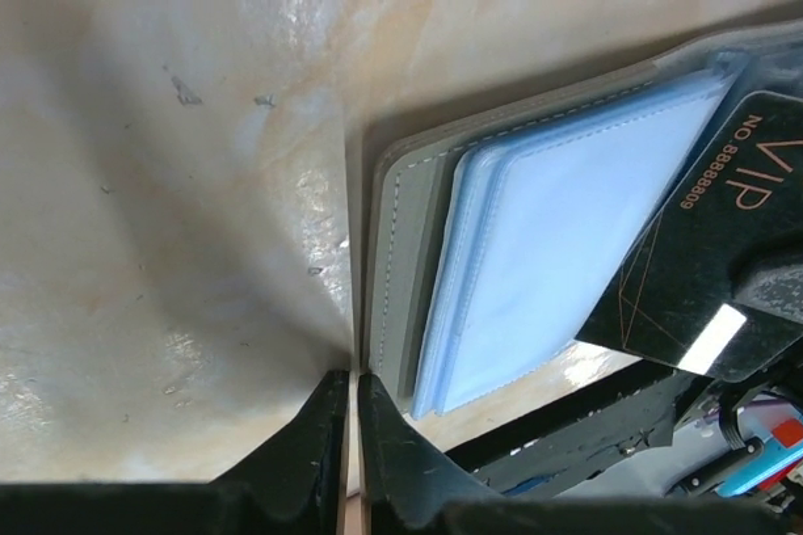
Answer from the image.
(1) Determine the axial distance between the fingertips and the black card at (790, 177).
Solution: 2.2 centimeters or so.
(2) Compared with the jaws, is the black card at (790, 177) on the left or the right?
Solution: Right for the black card at (790, 177).
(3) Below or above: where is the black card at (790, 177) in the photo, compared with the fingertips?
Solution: In the photo, the black card at (790, 177) is above the fingertips.
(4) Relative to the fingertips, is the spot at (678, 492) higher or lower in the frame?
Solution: The spot at (678, 492) is lower in the frame.
